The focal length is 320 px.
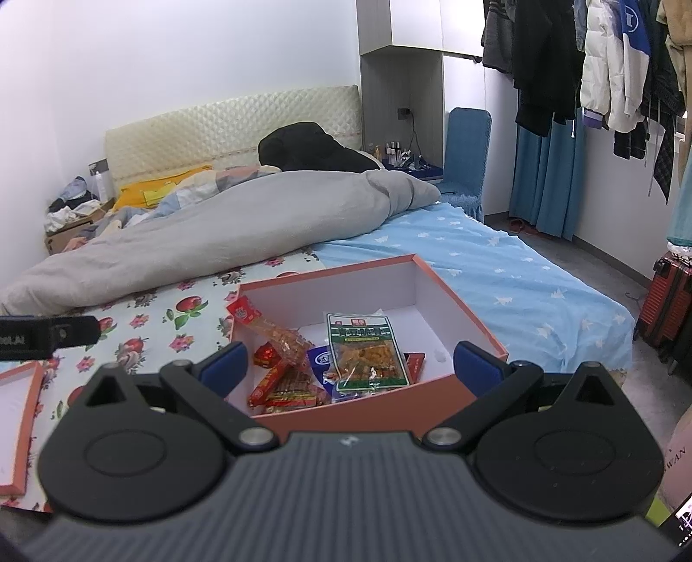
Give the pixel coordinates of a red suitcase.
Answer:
(666, 307)

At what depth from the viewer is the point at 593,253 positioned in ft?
6.245

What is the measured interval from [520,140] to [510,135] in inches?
4.04

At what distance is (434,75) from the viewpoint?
5.966 feet

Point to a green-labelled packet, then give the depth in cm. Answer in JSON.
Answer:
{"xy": [368, 350], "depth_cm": 44.4}

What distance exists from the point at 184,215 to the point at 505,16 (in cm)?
172.0

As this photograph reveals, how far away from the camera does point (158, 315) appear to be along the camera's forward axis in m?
0.664

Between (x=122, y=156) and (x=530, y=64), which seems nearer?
(x=530, y=64)

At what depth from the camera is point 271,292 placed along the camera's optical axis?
1.864ft

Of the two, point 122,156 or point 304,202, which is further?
point 122,156

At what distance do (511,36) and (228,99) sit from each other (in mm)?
1743

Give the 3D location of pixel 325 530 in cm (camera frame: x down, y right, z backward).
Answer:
(3.7, -0.4, -3.4)

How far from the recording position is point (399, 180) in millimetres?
1084

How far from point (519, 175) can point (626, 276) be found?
1.187 m

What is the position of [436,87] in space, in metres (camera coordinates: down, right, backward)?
(-1.185, 0.559, -1.841)

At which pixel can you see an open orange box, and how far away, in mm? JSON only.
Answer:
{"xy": [437, 285], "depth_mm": 526}

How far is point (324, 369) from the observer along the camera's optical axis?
435mm

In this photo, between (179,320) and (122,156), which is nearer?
(179,320)

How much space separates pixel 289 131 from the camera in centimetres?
138.5

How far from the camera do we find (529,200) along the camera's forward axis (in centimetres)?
227.4

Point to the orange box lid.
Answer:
[17,424]
